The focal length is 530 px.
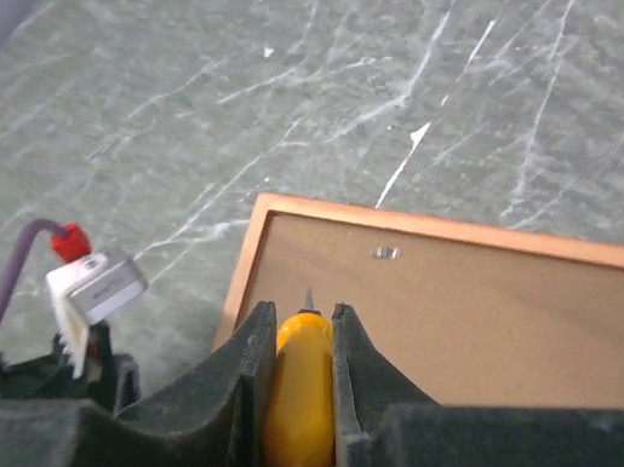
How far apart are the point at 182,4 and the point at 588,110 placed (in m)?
0.417

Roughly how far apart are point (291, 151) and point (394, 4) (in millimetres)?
171

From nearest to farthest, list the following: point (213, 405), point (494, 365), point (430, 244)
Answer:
point (213, 405) < point (494, 365) < point (430, 244)

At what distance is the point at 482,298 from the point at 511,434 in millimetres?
363

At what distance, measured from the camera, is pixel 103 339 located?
34.4 centimetres

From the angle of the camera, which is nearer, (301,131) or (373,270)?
(373,270)

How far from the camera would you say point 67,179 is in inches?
21.11

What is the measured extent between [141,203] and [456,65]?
31.2 cm

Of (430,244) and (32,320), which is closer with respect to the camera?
(430,244)

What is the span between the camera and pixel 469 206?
411 mm

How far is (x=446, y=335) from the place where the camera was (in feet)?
1.229

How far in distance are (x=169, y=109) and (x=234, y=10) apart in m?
0.124

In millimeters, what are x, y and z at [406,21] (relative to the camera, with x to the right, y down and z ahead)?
(86, -193, 481)

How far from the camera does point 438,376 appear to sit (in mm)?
367

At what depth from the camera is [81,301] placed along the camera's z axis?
1.000 feet

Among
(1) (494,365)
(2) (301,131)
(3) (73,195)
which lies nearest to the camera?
(1) (494,365)

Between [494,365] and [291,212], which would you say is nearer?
[494,365]

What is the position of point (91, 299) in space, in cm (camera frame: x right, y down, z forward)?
(-12.8, 3.9, 30.8)

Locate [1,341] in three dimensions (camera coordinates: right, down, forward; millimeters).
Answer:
(-291, 102, 495)

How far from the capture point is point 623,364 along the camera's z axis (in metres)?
0.339

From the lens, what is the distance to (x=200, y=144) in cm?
50.3

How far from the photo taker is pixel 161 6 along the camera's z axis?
57.6cm

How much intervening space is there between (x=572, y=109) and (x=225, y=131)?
0.984ft
